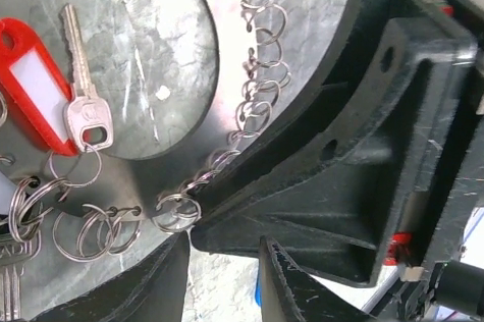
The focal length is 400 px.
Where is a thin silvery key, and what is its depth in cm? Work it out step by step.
Pixel: (89, 116)
Endpoints: (61, 11), (96, 149)
Apparent size = sqrt((96 - 61)^2 + (149 - 11)^2) = 142 px
Real size: about 5.1 cm
Distance = focal length * real size / apparent size = 400 * 5.1 / 142 = 14.4 cm
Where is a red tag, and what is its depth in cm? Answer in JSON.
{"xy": [7, 52], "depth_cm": 12.1}
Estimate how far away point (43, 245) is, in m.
0.154
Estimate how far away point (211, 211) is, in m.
0.173
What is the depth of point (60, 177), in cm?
15.1
